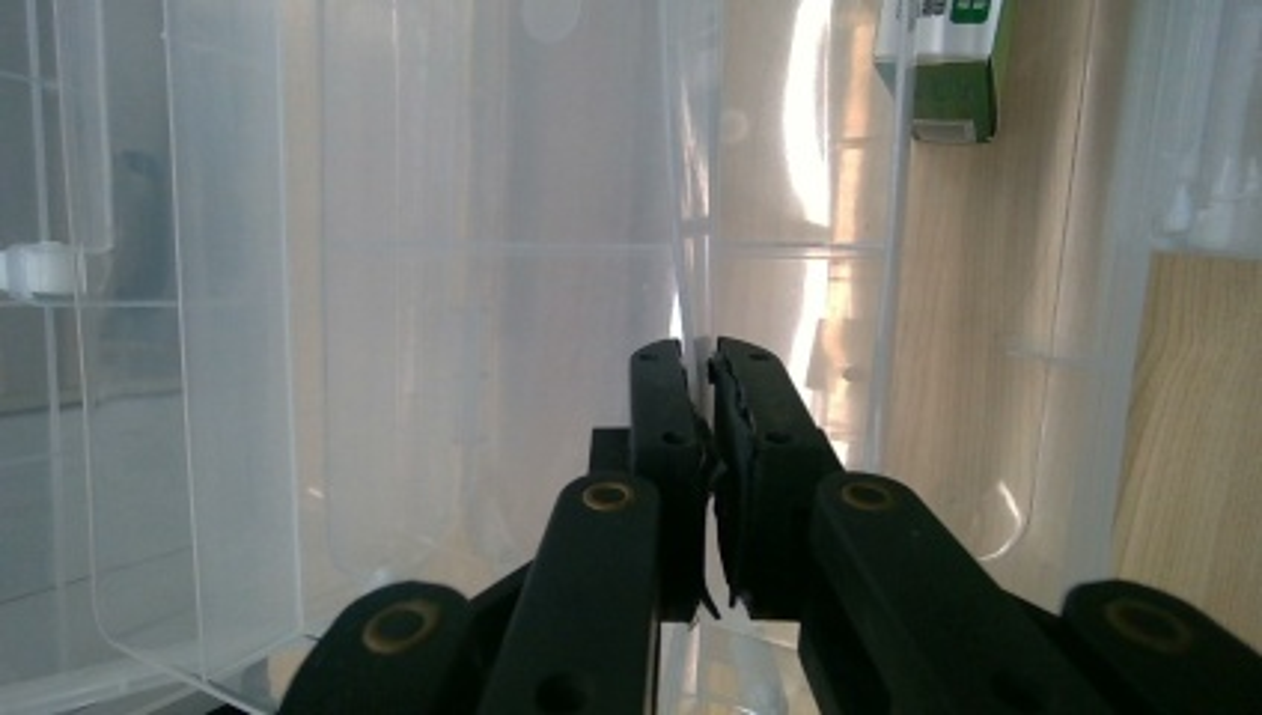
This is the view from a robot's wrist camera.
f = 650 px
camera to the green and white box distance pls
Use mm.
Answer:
155
